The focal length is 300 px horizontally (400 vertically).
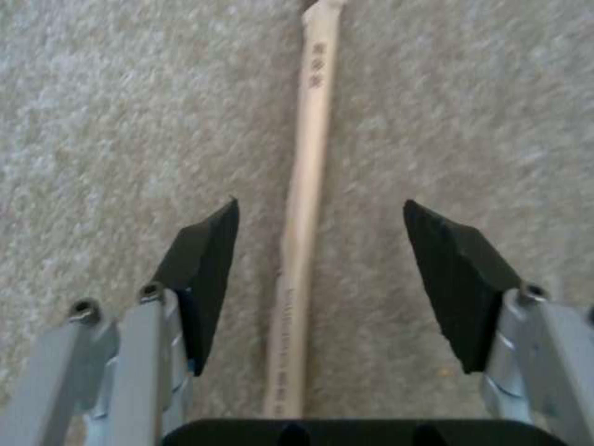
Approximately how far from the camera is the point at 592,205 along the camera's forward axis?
0.178 metres

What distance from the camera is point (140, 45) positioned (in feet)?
0.689

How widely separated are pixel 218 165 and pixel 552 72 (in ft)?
0.735

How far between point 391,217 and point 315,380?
0.083 m

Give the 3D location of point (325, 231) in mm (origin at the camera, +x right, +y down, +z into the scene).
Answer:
(17, 4, 180)

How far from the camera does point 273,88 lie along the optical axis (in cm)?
20.1

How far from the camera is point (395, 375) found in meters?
0.163

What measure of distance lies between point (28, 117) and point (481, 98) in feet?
0.995

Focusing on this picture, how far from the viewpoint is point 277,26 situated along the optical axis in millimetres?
210

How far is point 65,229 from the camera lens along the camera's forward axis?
18.7 cm

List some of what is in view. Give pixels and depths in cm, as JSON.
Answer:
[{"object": "stick", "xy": [303, 236], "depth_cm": 17.8}]

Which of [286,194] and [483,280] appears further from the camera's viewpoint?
[286,194]

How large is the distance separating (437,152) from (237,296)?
0.458 feet

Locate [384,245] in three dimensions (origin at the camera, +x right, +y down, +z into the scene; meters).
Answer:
(0.051, 0.010, 0.177)

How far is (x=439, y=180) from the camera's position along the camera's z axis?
184 millimetres

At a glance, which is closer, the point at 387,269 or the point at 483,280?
the point at 483,280

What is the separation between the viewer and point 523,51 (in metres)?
0.199
